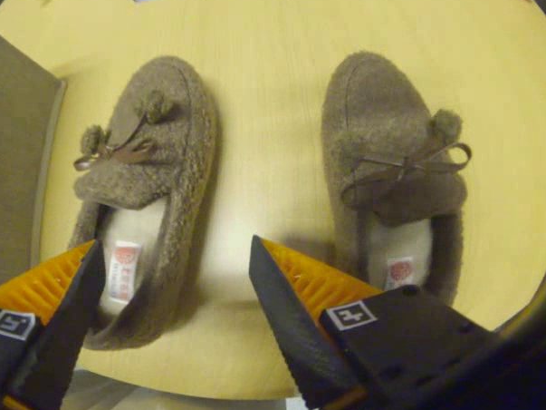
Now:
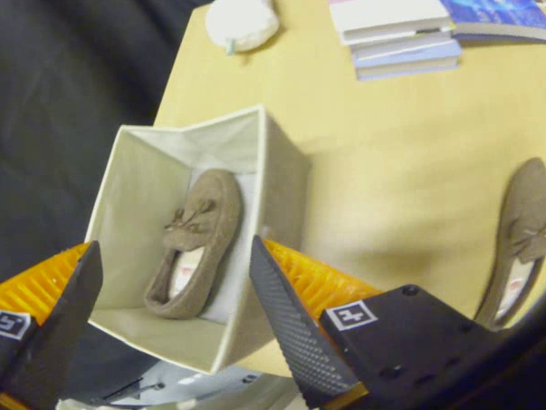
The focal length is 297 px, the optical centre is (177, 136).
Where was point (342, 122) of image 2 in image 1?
[105, 43]
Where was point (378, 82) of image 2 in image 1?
[156, 1]
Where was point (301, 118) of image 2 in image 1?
[70, 45]
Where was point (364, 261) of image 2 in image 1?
hidden
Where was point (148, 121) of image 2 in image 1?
out of view
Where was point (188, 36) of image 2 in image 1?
out of view
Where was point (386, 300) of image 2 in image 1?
on the gripper
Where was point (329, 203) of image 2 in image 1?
[74, 126]
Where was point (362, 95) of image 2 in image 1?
[134, 15]
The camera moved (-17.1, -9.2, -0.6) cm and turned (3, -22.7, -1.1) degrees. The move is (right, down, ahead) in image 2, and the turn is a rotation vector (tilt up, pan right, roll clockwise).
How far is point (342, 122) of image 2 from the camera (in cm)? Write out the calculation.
Match in image 1: (105, 43)
Lens distortion: too large to triangulate
Depth ≈ 36.2 cm
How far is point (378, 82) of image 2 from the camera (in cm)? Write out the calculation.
Match in image 1: (156, 1)
Lens distortion: too large to triangulate
Depth ≈ 34.6 cm
